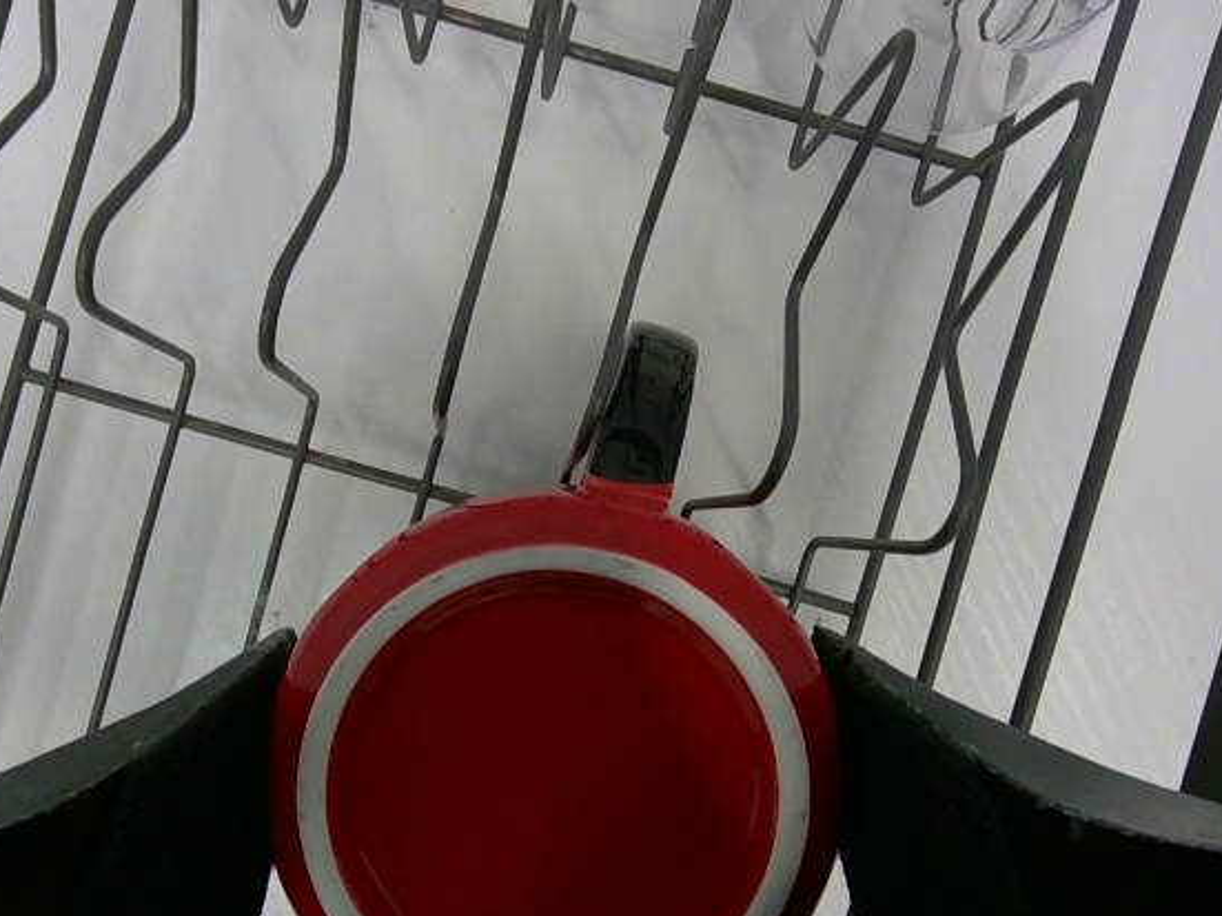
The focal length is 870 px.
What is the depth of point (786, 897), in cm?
10.9
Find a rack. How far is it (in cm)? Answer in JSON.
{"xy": [976, 267], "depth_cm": 22.0}
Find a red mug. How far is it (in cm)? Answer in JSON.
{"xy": [557, 770], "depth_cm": 11.3}
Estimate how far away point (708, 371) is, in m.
0.222
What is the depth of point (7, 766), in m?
0.224
